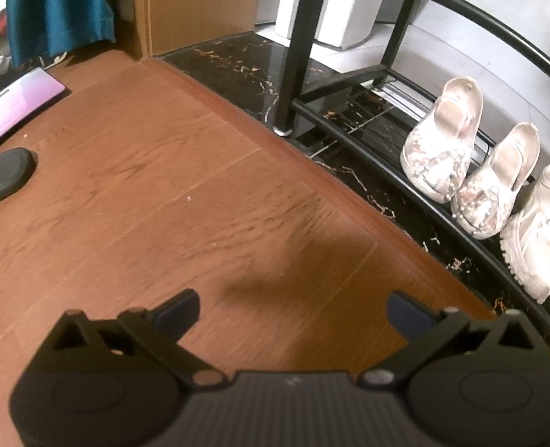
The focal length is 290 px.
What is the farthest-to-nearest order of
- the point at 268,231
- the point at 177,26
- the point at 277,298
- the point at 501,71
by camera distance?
the point at 501,71 > the point at 177,26 > the point at 268,231 > the point at 277,298

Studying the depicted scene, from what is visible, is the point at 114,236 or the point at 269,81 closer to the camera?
the point at 114,236

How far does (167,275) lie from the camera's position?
262 mm

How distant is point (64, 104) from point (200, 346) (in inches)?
19.56

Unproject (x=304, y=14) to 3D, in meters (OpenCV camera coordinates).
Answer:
(0.030, -0.232, 0.257)

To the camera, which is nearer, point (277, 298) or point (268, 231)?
point (277, 298)

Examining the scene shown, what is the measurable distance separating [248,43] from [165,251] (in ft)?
1.828

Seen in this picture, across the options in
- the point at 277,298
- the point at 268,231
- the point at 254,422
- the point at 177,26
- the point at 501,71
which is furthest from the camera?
the point at 501,71

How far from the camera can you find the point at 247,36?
618 millimetres

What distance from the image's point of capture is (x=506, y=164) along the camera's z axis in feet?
0.960

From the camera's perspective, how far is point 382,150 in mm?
419

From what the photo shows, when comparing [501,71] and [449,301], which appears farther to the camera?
[501,71]

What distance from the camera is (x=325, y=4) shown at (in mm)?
545

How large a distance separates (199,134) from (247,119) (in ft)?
0.251

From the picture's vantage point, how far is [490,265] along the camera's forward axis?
0.260m

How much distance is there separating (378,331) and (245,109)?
14.27 inches

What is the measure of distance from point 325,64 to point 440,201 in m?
0.459

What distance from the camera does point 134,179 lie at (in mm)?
322

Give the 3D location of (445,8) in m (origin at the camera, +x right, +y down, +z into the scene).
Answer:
(0.874, -1.134, 0.990)

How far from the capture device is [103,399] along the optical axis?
4.6 cm

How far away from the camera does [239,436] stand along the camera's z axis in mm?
42

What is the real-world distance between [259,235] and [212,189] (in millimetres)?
82

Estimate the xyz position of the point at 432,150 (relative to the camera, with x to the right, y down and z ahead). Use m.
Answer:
(0.174, -0.082, 0.280)
